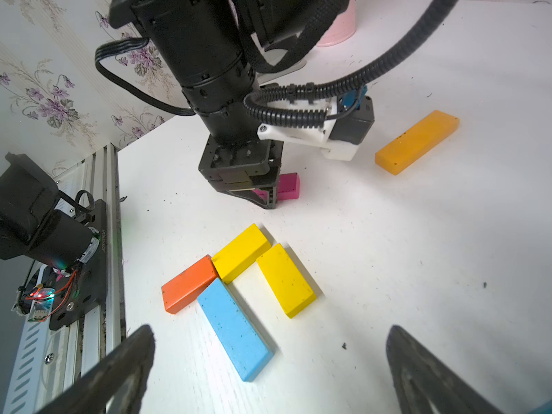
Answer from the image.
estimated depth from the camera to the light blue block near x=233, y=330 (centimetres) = 20.2
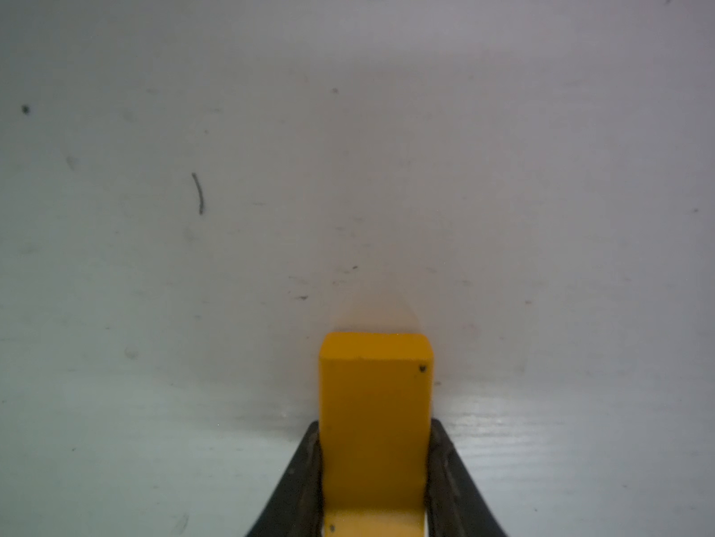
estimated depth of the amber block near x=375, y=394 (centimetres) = 7.6
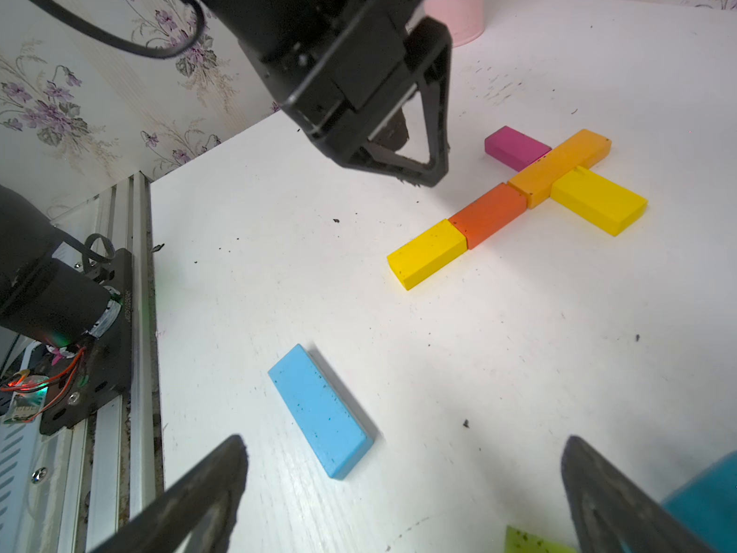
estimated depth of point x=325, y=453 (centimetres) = 18.9
